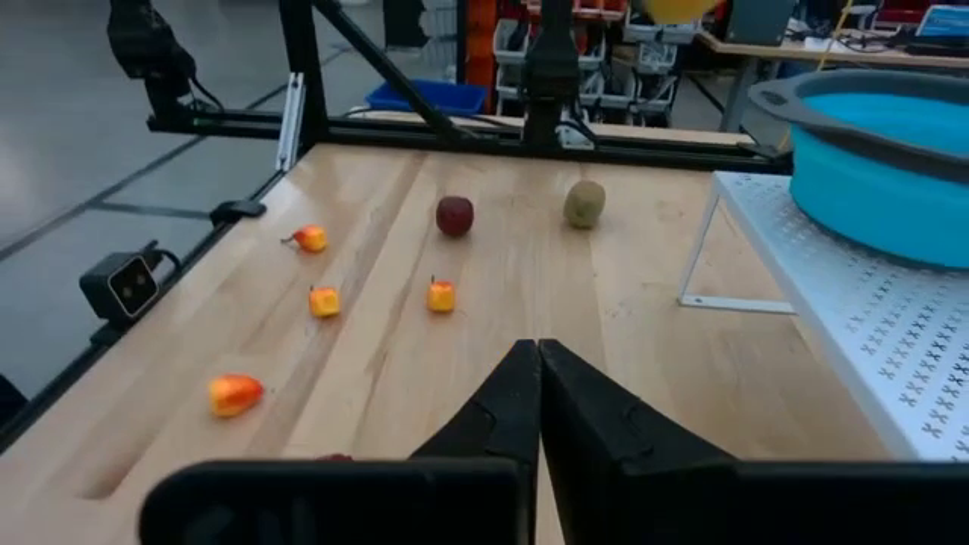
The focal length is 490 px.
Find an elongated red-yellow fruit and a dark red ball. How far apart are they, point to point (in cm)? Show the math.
Elongated red-yellow fruit: pixel (233, 391), depth ≈ 35.2 cm
Dark red ball: pixel (456, 211), depth ≈ 55.1 cm
Offset across the image ≈ 21.6 cm
Depth offset = 55.1 − 35.2 = 19.9 cm
Straight-line distance = √(offset across the image² + depth offset²) = √(21.6² + 19.9²) = 29.4 cm
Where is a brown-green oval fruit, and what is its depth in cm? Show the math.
Position in the image: (586, 194)
Edges: (575, 225), (593, 182)
Span in pixels = √((593 − 575)² + (225 − 182)²) = 47 px
Actual span ≈ 5.6 cm
Depth = focal length × actual span ÷ span in pixels = 490 × 5.6 ÷ 47 = 58.4 cm
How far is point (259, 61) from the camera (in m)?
3.53
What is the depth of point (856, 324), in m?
0.26
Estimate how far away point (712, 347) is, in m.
0.44
